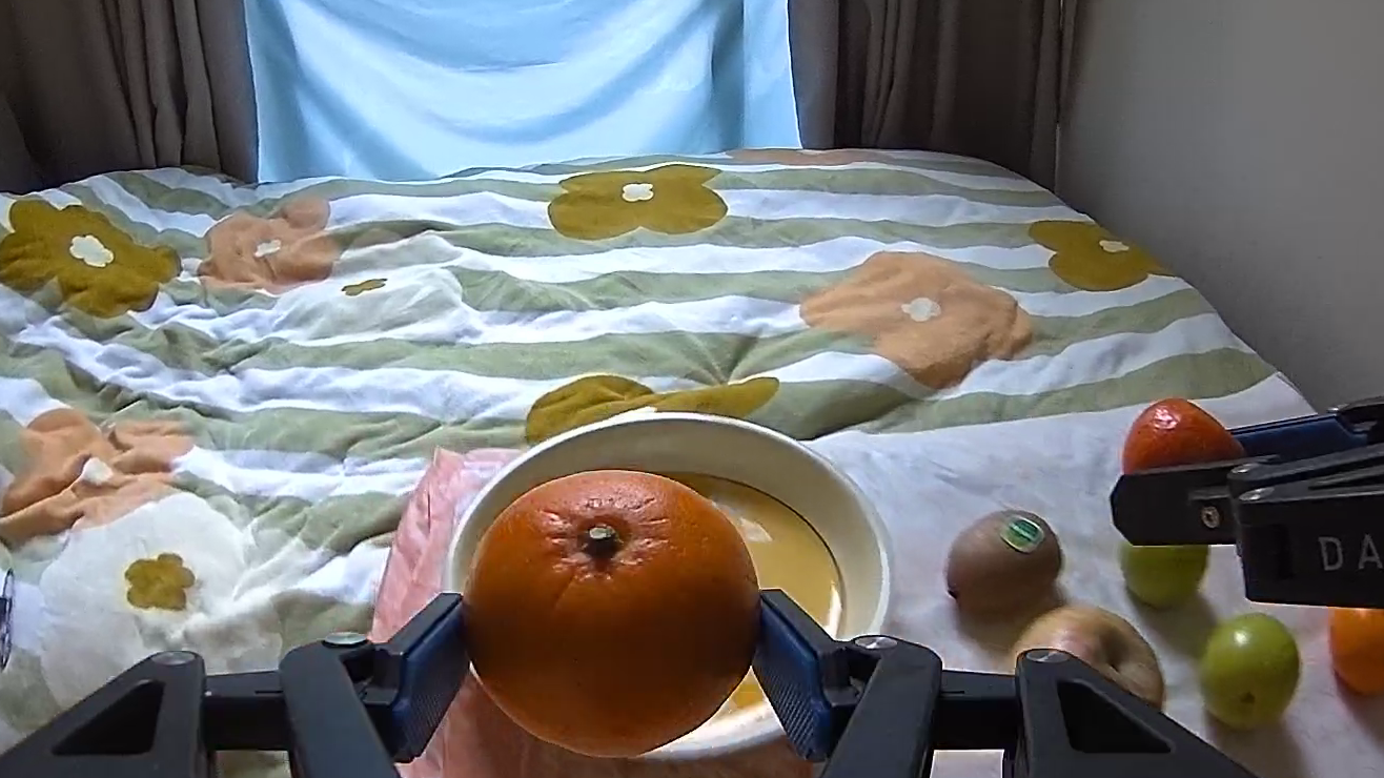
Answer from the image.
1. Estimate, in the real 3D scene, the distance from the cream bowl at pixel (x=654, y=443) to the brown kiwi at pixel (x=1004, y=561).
The distance separating the cream bowl at pixel (x=654, y=443) and the brown kiwi at pixel (x=1004, y=561) is roughly 18.8cm.
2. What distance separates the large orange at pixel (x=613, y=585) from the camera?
From the viewpoint of this photo, the large orange at pixel (x=613, y=585) is 12.3cm away.
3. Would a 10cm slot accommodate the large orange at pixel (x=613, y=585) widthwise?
yes
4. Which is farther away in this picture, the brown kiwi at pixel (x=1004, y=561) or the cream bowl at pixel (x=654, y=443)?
Ranking the brown kiwi at pixel (x=1004, y=561) and the cream bowl at pixel (x=654, y=443) by depth, the farther comes out as the cream bowl.
